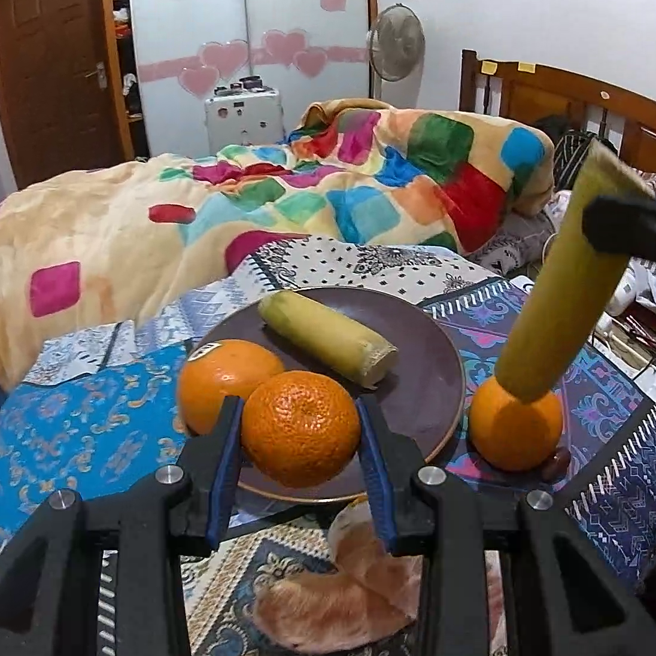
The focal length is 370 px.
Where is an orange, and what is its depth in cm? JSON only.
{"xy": [221, 382], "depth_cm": 19.0}
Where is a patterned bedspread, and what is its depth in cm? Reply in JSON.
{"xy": [74, 424], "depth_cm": 23.4}
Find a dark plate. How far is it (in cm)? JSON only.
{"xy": [427, 370], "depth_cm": 24.5}
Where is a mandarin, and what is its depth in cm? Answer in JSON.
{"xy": [300, 428], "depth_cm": 9.4}
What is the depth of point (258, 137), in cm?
156.8
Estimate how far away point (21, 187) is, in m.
1.924
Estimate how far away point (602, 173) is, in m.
0.083
